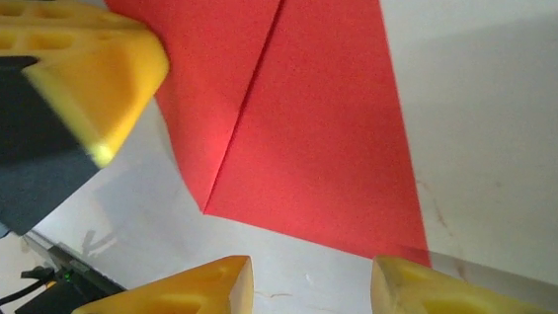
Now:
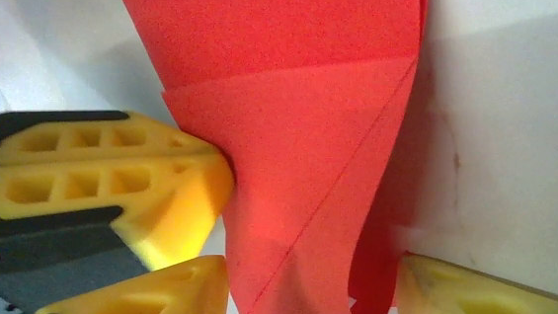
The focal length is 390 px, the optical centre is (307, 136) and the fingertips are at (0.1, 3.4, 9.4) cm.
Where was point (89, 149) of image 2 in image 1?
[7, 17]
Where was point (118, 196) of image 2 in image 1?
[34, 50]
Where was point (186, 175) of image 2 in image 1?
[110, 42]
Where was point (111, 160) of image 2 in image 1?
[30, 26]
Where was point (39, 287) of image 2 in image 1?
out of view
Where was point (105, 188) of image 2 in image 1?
[21, 44]
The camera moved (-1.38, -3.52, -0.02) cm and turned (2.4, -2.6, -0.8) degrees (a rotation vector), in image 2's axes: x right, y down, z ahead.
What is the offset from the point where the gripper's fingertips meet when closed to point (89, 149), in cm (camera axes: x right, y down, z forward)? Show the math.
Match in image 1: (7, 17)
Lens distortion: small
Corrected for the turn = (7, 17) rotated by (-2.4, 2.6, 0.8) degrees = (39, 34)
Shift in y = 34 - 149 = -115 px
Pixels from centre = 34 - 136 = -102 px
Depth = (focal length * move down - pixels from centre * move ahead) / shift = (390 * (-3.52) - (-102) * (-0.02)) / (-115) = (-1372.8 - 2.04) / (-115) = -1374.84 / (-115) = 12.0 cm
Right of the camera = (x - centre x) * depth / focal length = (89 - 307) * 12.0 / 390 = -6.7 cm
Down from the camera = (y - centre y) * depth / focal length = (149 - 136) * 12.0 / 390 = 0.4 cm
From the fingertips = (right, down, depth) - fingertips = (-6.7, 0.4, 12.0) - (0.1, 3.4, 9.4) = (-6.8, -3.0, 2.6) cm
Between the fingers? no
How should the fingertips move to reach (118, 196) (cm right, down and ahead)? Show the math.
Match in image 1: (34, 50)
Lens distortion: small
Corrected for the turn = (34, 50) rotated by (-2.4, 2.6, 0.8) degrees = (63, 66)
Shift in y = 66 - 196 = -130 px
Pixels from centre = 66 - 136 = -70 px
Depth = (focal length * move down - pixels from centre * move ahead) / shift = (390 * (-3.52) - (-70) * (-0.02)) / (-130) = (-1372.8 - 1.4) / (-130) = -1374.2 / (-130) = 10.6 cm
Right of the camera = (x - centre x) * depth / focal length = (118 - 307) * 10.6 / 390 = -5.1 cm
Down from the camera = (y - centre y) * depth / focal length = (196 - 136) * 10.6 / 390 = 1.6 cm
From the fingertips = (right, down, depth) - fingertips = (-5.1, 1.6, 10.6) - (0.1, 3.4, 9.4) = (-5.2, -1.8, 1.2) cm
Between the fingers? no
